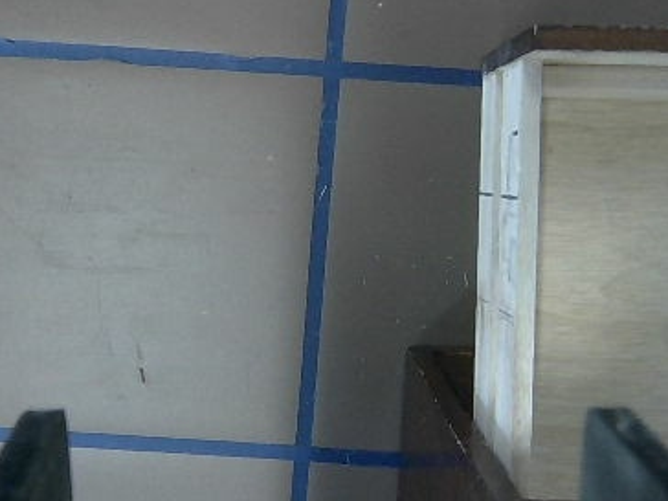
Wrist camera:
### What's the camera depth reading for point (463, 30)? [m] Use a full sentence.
From the lens, point (463, 30) is about 0.500 meters away.

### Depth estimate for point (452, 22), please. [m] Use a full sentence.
The camera sees point (452, 22) at a depth of 0.499 meters.

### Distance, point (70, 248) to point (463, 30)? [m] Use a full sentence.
The direct distance between point (70, 248) and point (463, 30) works out to 0.266 meters.

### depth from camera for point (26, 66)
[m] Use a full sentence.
Point (26, 66) has a depth from the camera of 0.485 meters.

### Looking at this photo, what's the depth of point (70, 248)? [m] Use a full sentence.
As far as I can tell, point (70, 248) is 0.507 meters from the camera.

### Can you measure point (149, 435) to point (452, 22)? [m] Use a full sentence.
The direct distance between point (149, 435) and point (452, 22) works out to 0.309 meters.

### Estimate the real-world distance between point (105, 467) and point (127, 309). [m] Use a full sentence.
Point (105, 467) and point (127, 309) sit about 0.102 meters from each other.

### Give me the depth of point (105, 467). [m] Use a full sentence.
The camera's distance to point (105, 467) comes out to 0.534 meters.

